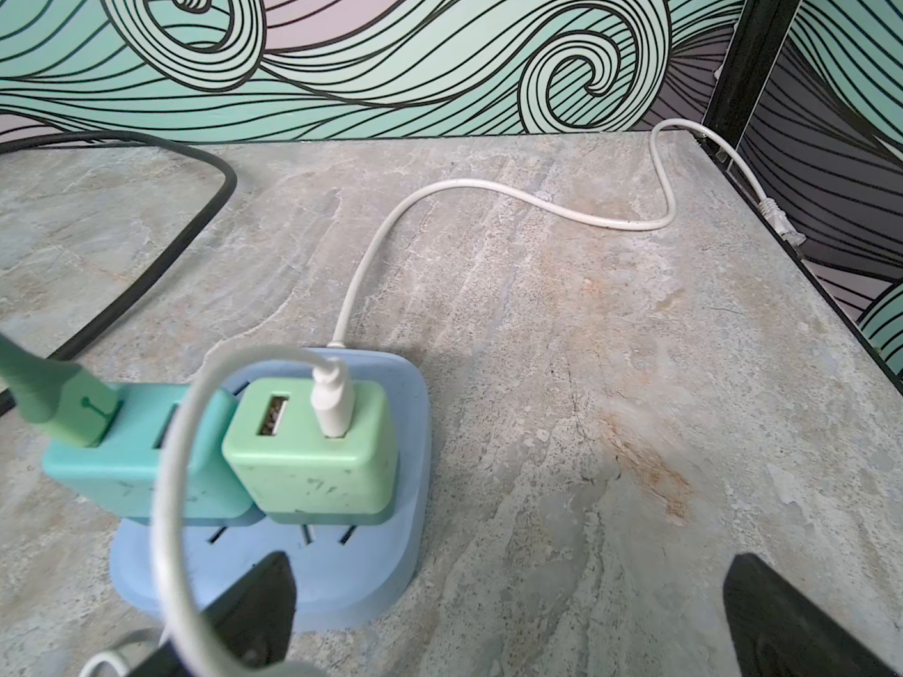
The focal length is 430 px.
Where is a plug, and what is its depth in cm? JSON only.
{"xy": [314, 477], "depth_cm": 13.0}
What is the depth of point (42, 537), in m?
0.165
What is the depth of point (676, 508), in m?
0.190
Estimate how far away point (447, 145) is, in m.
0.396
